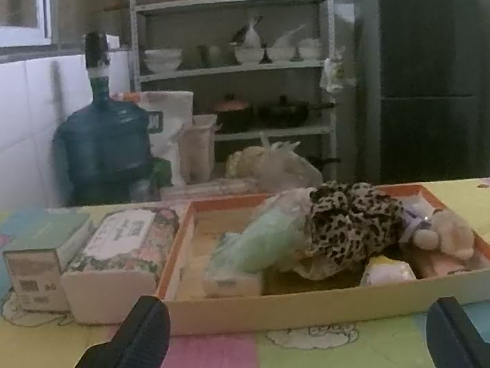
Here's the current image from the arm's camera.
- To pick up the leopard-print cloth, how wide is it across?
- 84 millimetres
